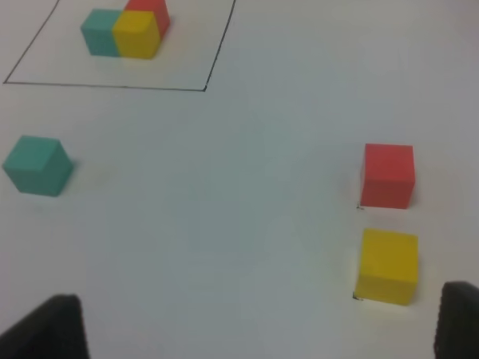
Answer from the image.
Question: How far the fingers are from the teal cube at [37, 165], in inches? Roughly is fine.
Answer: 15

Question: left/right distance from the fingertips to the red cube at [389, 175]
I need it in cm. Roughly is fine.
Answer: 13 right

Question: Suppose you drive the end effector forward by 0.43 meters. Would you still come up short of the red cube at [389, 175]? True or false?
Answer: false

